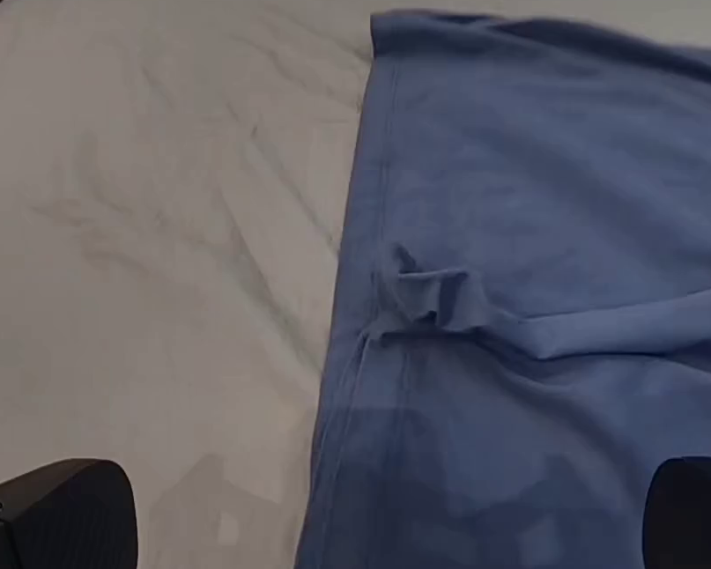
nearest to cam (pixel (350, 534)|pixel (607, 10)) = pixel (350, 534)
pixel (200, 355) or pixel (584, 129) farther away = pixel (584, 129)
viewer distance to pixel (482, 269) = 21cm
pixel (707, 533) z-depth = 6cm
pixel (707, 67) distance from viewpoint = 26cm
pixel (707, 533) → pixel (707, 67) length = 33cm
